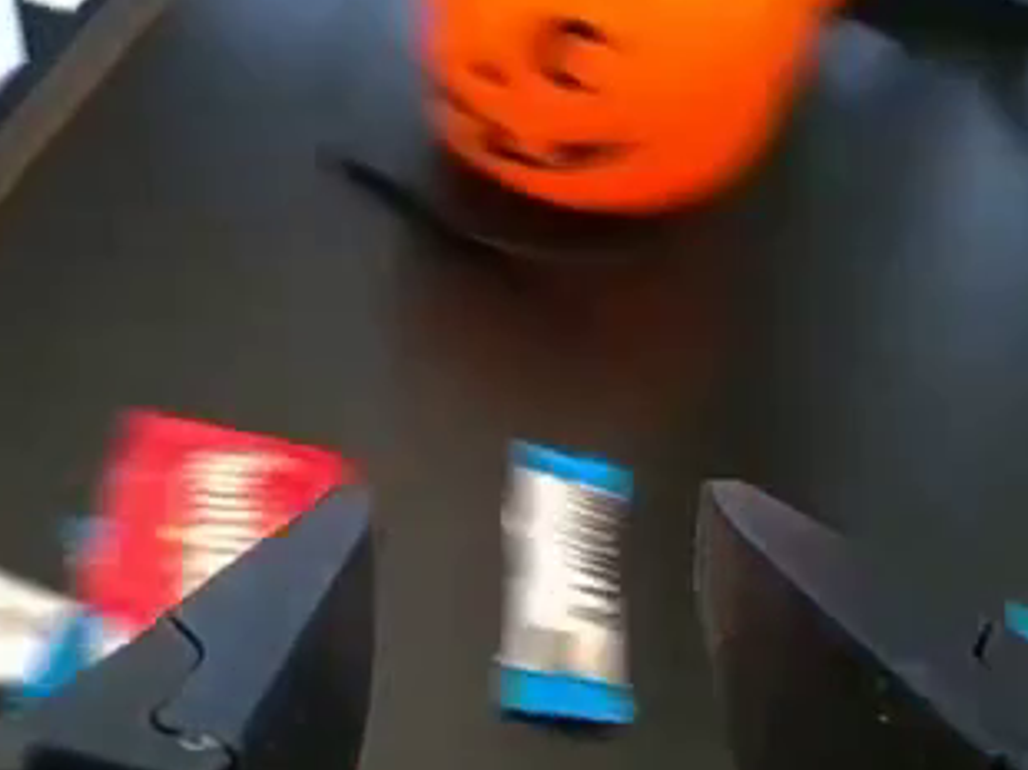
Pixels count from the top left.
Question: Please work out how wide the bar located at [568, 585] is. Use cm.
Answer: 3.8 cm

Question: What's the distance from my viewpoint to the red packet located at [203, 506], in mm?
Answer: 355 mm

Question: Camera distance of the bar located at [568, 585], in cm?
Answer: 35.1 cm

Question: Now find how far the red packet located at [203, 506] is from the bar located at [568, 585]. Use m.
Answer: 0.123 m

